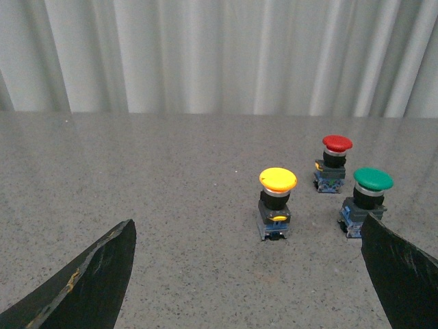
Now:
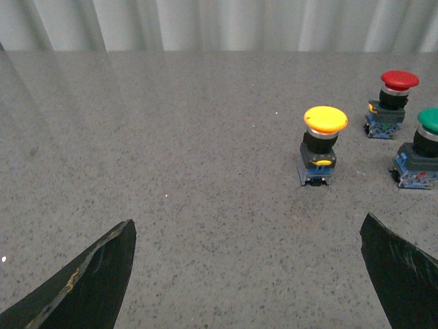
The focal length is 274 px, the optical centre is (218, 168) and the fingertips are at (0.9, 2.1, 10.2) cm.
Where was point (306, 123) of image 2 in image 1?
[261, 183]
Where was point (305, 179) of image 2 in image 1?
[264, 235]
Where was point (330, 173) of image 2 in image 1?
[287, 227]
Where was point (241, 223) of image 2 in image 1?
[206, 281]
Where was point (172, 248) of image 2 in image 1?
[135, 314]
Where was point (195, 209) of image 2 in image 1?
[160, 270]
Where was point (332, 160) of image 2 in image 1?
[287, 215]
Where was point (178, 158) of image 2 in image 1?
[143, 218]
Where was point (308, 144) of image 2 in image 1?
[265, 202]
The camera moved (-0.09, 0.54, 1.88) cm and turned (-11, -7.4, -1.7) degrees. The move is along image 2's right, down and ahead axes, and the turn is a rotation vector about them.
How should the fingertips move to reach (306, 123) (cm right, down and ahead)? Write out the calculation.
Same point in image 1: (261, 183)
Lens distortion: small
Corrected for the turn = (261, 183) rotated by (11, 7.4, 1.7) degrees = (299, 132)
Parallax in y = 132 - 123 = 9 px, too small to triangulate
Estimated depth: about 25.2 cm
Right of the camera = (x - centre x) * depth / focal length = (306 - 218) * 25.2 / 274 = 8.1 cm
Down from the camera = (y - centre y) * depth / focal length = (123 - 168) * 25.2 / 274 = -4.1 cm
From the fingertips = (right, down, depth) - fingertips = (8.1, -4.1, 25.2) - (0.9, 2.1, 10.2) = (7.2, -6.2, 15.0) cm
Between the fingers? no
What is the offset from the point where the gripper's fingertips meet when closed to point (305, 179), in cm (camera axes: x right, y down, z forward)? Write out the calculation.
Same point in image 1: (264, 235)
Lens distortion: small
Corrected for the turn = (264, 235) rotated by (11, 7.4, 1.7) degrees = (298, 184)
Parallax in x = 298 - 305 = -7 px, too small to triangulate
Estimated depth: about 28.1 cm
Right of the camera = (x - centre x) * depth / focal length = (305 - 218) * 28.1 / 274 = 8.9 cm
Down from the camera = (y - centre y) * depth / focal length = (179 - 168) * 28.1 / 274 = 1.1 cm
From the fingertips = (right, down, depth) - fingertips = (8.9, 1.1, 28.1) - (0.9, 2.1, 10.2) = (8.0, -1.0, 17.9) cm
Between the fingers? no
